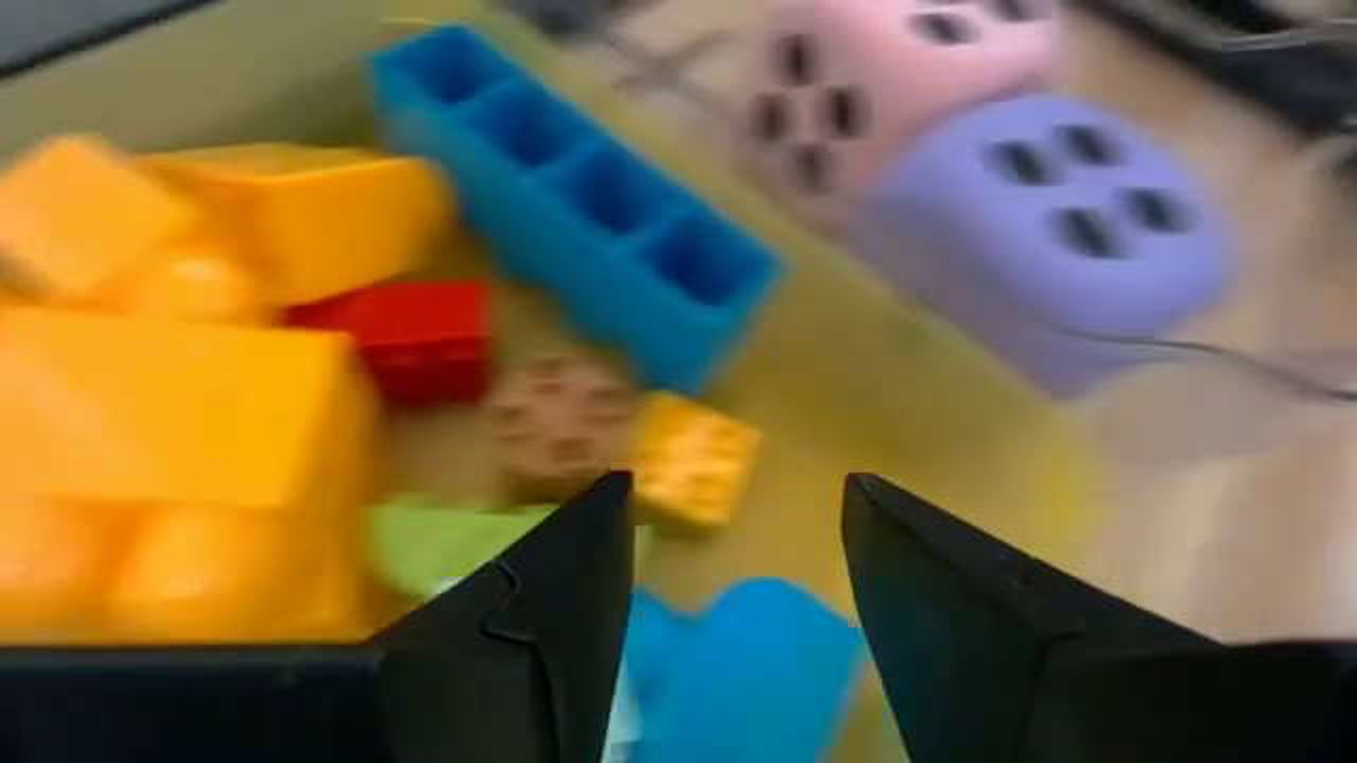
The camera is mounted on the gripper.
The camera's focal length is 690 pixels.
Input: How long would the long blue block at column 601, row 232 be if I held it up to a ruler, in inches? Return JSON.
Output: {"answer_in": 5}
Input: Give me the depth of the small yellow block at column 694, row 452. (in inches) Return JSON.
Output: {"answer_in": 8}
